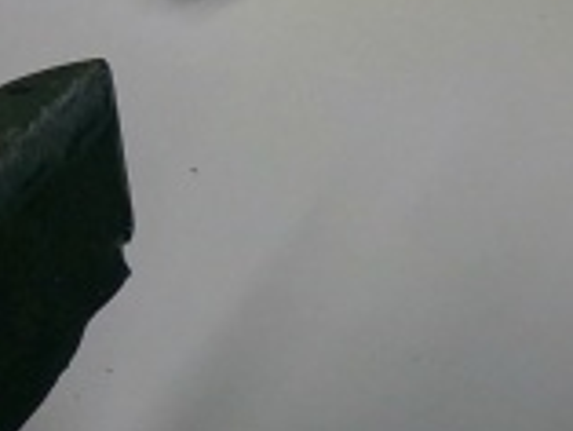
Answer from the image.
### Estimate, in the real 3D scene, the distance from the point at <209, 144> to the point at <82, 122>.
about 12.1 cm

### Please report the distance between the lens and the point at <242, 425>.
about 15.8 cm

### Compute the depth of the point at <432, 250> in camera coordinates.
about 16.8 cm

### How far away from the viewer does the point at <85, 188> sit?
about 9.0 cm

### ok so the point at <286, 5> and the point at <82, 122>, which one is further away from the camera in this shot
the point at <286, 5>

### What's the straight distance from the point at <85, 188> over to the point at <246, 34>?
about 15.6 cm

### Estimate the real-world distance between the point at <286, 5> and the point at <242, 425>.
about 13.3 cm

